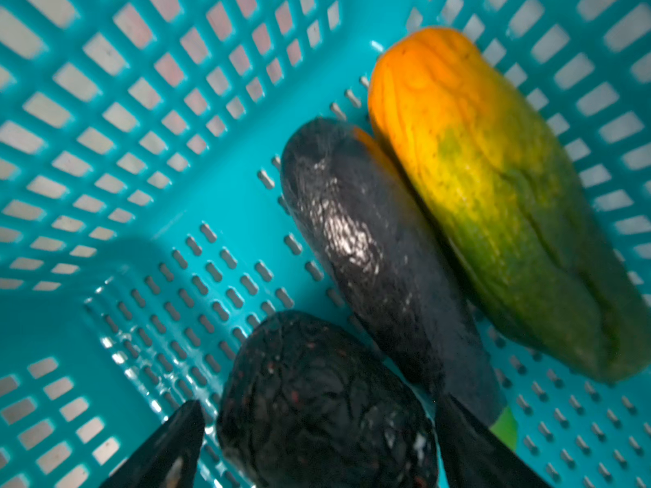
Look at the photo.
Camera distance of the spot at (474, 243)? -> 8.9 centimeters
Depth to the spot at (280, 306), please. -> 12.8 centimeters
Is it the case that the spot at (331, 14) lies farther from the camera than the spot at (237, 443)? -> yes
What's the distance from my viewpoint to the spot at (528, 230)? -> 8.4 centimeters
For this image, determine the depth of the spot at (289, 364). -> 8.9 centimeters
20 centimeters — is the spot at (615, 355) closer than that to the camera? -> yes
